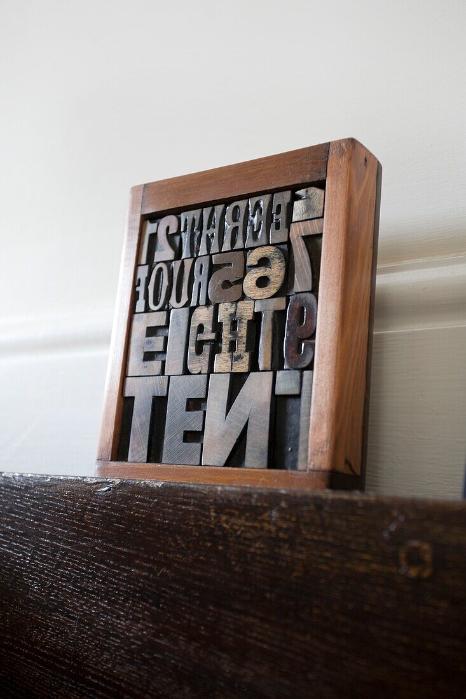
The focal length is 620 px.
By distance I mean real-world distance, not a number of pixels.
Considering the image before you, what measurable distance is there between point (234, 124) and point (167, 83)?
12cm

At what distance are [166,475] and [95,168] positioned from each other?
1.36 ft

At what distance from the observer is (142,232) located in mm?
498

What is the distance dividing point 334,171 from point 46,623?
33 centimetres

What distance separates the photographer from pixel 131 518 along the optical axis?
0.33m

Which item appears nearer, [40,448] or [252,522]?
[252,522]

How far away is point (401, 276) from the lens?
0.45 meters

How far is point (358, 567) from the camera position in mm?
248

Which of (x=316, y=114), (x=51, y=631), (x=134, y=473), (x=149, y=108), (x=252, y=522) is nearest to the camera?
(x=252, y=522)

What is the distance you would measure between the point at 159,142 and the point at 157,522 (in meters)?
0.45

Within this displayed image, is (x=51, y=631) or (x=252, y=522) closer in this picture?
(x=252, y=522)

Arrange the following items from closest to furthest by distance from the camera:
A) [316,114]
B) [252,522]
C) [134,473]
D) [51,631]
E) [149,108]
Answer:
1. [252,522]
2. [51,631]
3. [134,473]
4. [316,114]
5. [149,108]

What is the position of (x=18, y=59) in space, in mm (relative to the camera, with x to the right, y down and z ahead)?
(-277, -374, 795)

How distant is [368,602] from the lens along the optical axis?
9.6 inches

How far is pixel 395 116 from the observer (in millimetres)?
488

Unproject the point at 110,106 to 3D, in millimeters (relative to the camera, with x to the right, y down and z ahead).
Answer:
(-138, -274, 697)

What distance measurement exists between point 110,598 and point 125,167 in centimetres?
47

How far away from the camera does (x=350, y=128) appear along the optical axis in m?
0.51

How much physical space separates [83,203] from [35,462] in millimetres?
283

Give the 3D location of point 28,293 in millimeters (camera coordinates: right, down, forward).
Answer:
(-230, -63, 695)

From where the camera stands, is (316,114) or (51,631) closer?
(51,631)

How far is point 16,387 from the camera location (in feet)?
2.19

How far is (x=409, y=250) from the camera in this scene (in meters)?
0.46
